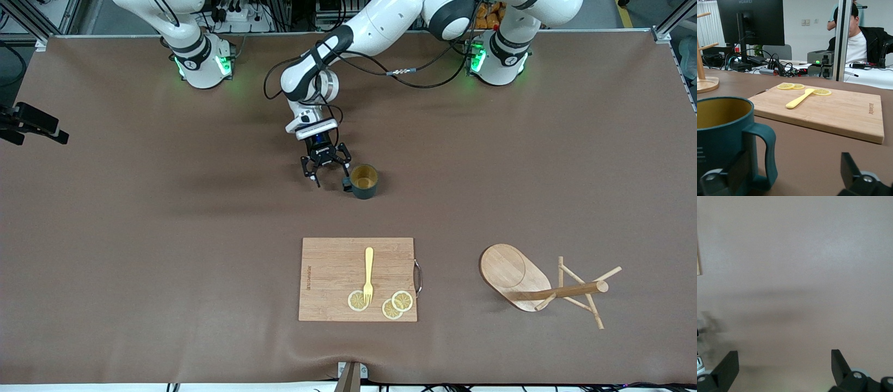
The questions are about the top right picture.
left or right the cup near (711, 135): Left
